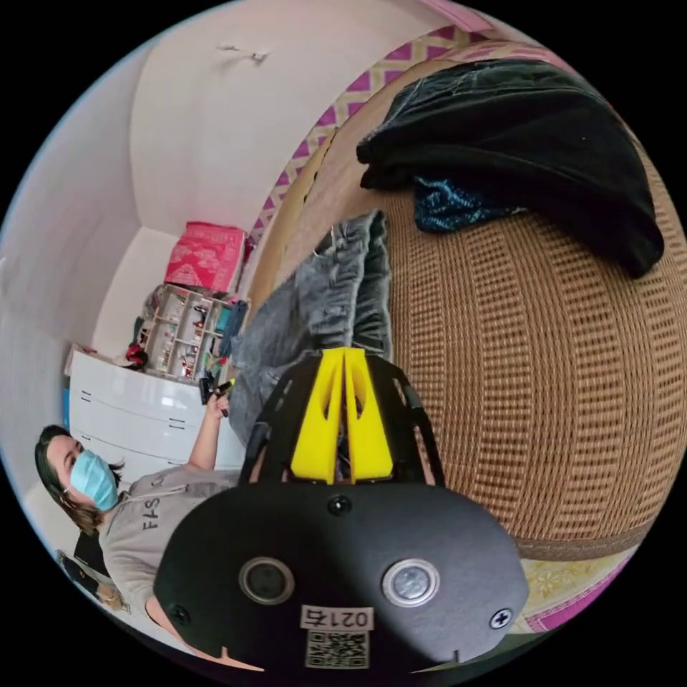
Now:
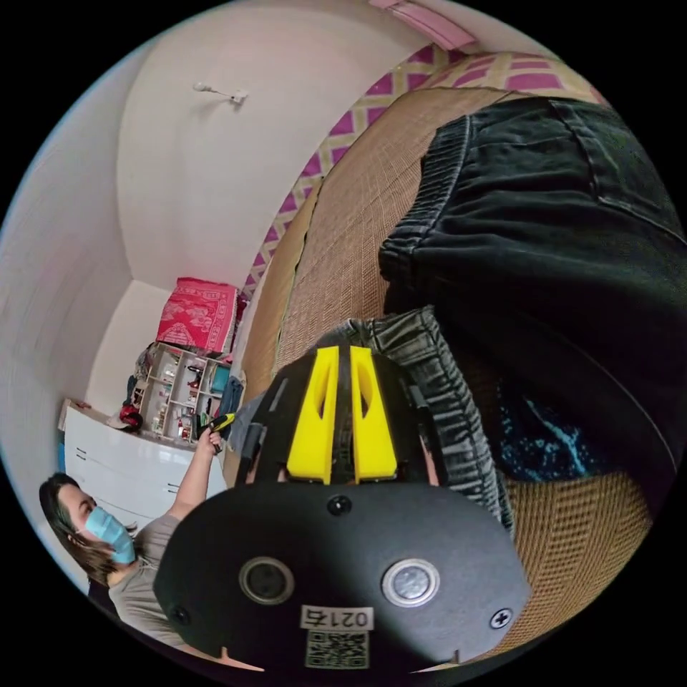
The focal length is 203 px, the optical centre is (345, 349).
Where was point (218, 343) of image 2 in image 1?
[224, 283]
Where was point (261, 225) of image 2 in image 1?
[273, 169]
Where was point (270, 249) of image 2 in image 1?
[281, 193]
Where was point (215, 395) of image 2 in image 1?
[219, 334]
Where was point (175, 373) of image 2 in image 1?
[181, 313]
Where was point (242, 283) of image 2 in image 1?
[250, 226]
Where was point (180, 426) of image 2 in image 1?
[184, 365]
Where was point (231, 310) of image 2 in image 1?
[238, 253]
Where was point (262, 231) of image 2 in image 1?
[274, 175]
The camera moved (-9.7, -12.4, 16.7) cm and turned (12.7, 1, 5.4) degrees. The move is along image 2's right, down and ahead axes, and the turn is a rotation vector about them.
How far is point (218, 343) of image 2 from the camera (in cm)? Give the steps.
Same point in image 1: (224, 283)
Lens distortion: too large to triangulate
Estimated depth ≈ 266.7 cm
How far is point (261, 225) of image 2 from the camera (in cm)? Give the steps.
Same point in image 1: (273, 169)
Lens distortion: too large to triangulate
Estimated depth ≈ 198.5 cm
